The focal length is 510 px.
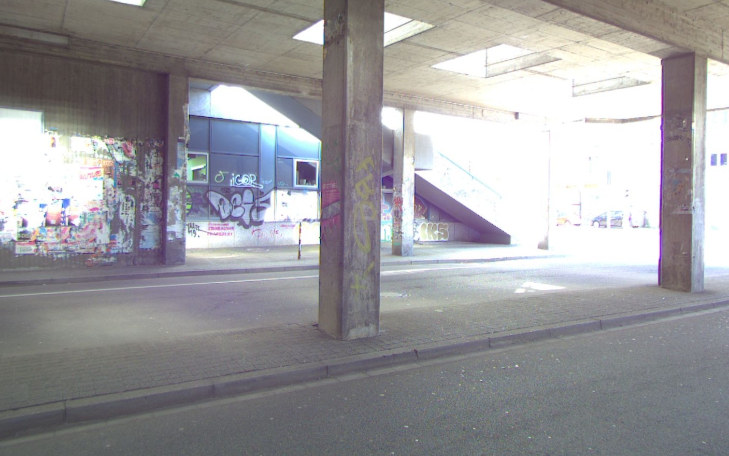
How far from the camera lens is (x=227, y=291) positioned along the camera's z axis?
339 inches

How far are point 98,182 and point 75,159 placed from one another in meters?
0.68

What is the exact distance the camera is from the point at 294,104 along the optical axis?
15.0m

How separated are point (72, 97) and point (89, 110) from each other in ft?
1.36

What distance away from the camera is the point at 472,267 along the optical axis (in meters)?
12.8

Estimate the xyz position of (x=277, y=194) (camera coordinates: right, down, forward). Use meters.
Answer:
(-3.02, -1.12, 17.57)

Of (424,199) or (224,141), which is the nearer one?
(224,141)

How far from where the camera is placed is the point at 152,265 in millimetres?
11300

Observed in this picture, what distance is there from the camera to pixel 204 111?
15.9m

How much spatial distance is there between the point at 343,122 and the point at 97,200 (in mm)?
8586

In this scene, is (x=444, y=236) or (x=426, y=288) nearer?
(x=426, y=288)

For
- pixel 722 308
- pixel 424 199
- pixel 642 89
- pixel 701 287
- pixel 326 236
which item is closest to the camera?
pixel 326 236

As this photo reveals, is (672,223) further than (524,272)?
No

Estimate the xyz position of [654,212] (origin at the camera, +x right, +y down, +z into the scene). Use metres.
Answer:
(5.37, -0.29, 9.71)

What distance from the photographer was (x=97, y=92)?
1124 centimetres

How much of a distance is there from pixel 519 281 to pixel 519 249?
8.32 meters

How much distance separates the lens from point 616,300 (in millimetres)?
7738

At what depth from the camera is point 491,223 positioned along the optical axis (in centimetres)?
2107

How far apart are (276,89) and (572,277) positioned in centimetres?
876

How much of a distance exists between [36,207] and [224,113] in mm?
6929

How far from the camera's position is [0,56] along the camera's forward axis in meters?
10.2

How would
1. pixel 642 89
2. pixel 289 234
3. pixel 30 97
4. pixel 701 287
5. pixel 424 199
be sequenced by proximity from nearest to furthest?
pixel 701 287, pixel 30 97, pixel 642 89, pixel 289 234, pixel 424 199

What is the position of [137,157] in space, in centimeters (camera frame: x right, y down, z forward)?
(-536, -159, 1174)
